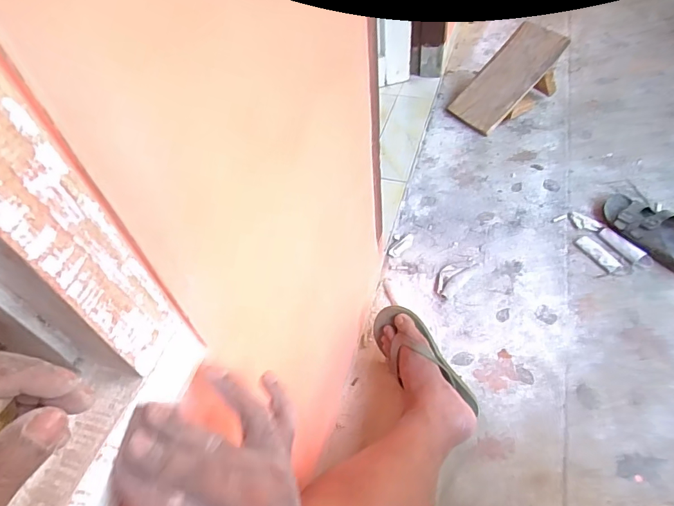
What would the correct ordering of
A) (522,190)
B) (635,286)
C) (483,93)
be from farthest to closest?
1. (483,93)
2. (522,190)
3. (635,286)

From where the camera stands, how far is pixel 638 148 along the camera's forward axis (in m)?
1.210

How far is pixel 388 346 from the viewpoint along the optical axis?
0.841 m

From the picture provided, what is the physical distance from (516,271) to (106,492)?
914mm

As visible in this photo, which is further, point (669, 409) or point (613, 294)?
point (613, 294)

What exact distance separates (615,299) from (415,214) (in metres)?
0.471

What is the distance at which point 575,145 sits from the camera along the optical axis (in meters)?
1.240

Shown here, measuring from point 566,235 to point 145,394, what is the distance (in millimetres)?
1018

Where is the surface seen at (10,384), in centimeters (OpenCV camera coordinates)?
(-13.8, 5.5, 18.9)

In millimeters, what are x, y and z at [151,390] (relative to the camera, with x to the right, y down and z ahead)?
(-119, 88, 287)

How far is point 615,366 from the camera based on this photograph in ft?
2.695

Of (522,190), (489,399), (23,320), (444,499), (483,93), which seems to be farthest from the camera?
(483,93)

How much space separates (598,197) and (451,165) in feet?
1.207

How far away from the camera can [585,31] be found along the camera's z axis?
1609 millimetres

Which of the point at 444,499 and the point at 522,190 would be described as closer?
the point at 444,499

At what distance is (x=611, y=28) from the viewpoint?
159.0 centimetres

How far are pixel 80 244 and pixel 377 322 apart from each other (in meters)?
0.692

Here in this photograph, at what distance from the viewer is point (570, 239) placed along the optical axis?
3.400 feet

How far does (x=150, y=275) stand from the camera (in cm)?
26.5

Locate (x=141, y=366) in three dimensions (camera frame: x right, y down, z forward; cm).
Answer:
(-12.0, 7.0, 27.4)

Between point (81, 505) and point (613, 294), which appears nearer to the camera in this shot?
point (81, 505)

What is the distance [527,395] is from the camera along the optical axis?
0.828 metres

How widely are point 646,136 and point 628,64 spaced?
0.402m
